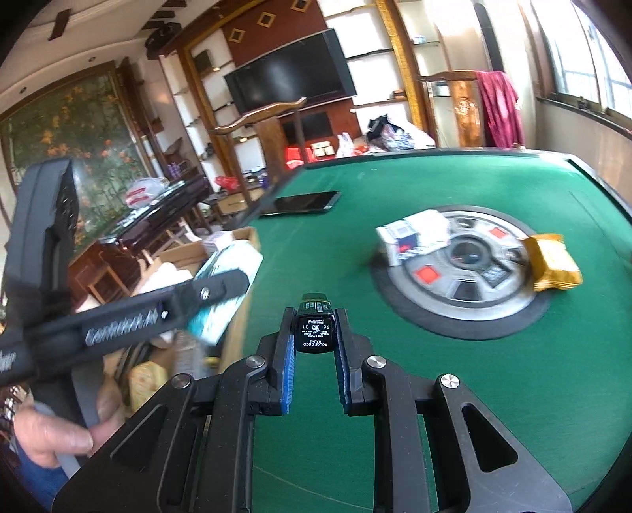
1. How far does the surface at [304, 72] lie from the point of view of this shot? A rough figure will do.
~169cm
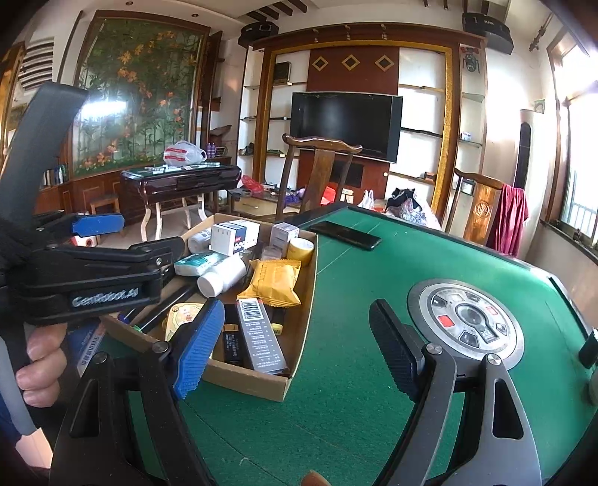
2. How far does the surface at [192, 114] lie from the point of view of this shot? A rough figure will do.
~269cm
